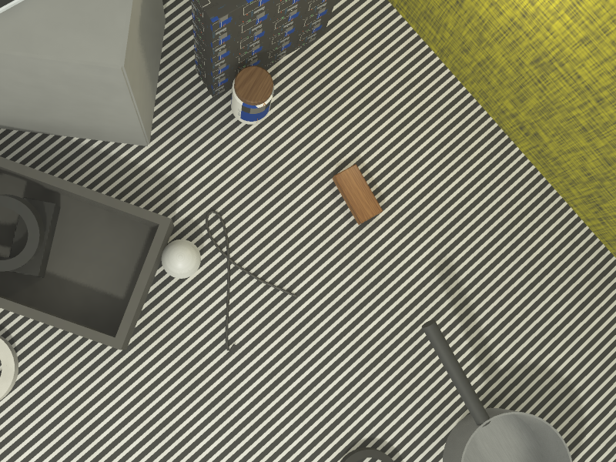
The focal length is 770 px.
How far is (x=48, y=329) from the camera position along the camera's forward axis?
115.7 cm

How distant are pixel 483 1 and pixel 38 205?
0.701 meters

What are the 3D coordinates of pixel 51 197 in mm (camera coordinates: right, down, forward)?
(-391, -51, 1181)

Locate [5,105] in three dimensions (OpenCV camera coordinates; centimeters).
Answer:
(-41.3, -17.2, 105.6)

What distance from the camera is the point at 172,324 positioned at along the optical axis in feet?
3.872

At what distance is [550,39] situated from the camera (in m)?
1.015

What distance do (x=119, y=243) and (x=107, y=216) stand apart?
4.6 cm

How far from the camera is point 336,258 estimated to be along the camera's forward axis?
1225 mm

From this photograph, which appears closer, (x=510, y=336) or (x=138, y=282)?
(x=138, y=282)

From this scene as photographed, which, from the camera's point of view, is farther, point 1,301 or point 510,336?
point 510,336

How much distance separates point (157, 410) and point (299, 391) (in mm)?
216

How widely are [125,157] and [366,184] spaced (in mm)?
379

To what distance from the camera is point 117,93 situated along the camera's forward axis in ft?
3.135

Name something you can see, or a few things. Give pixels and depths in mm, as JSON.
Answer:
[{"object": "ball", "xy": [181, 259], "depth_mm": 1137}, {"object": "jar", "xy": [252, 95], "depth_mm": 1128}, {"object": "block", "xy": [357, 194], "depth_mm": 1216}]

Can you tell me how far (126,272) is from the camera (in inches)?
46.44

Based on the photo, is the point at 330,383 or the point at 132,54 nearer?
the point at 132,54

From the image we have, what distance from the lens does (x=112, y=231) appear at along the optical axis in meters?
1.185

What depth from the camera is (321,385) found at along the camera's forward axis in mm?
1195
